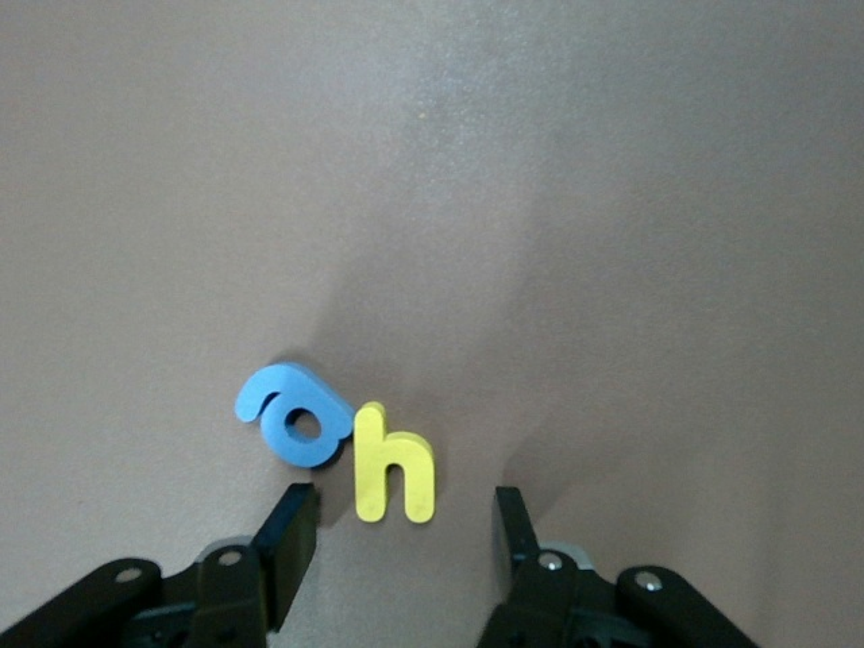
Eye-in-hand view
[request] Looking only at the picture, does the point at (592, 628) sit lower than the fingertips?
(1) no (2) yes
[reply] 2
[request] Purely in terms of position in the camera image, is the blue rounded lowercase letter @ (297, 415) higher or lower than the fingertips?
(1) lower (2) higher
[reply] 2
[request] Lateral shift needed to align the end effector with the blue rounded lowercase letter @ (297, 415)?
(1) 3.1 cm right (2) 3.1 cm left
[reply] 2
